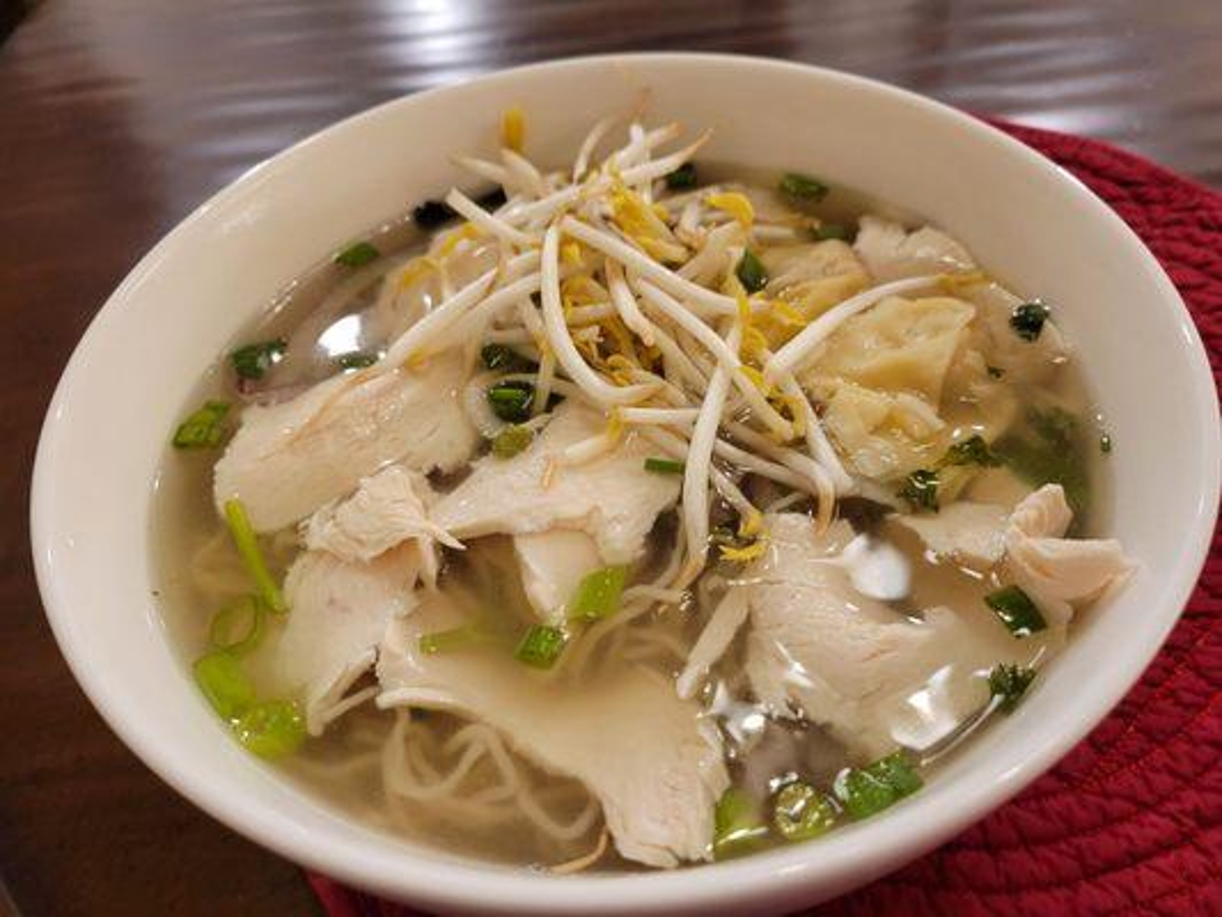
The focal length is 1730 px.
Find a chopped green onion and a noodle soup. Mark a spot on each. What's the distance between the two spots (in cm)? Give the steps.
Chopped green onion: at (253, 555), depth: about 31.1 cm
Noodle soup: at (629, 512), depth: about 30.4 cm
Difference in the image plane: about 6.8 cm
Depth difference = 31.1 - 30.4 = 0.7 cm
Total distance = sqrt(difference in the image plane^2 + depth difference^2) = sqrt(6.8^2 + 0.7^2) = 6.8 cm
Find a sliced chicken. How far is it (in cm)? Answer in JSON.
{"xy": [576, 732], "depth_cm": 28.9}
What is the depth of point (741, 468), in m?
0.311
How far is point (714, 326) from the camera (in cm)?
32.4
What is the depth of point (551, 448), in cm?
31.3
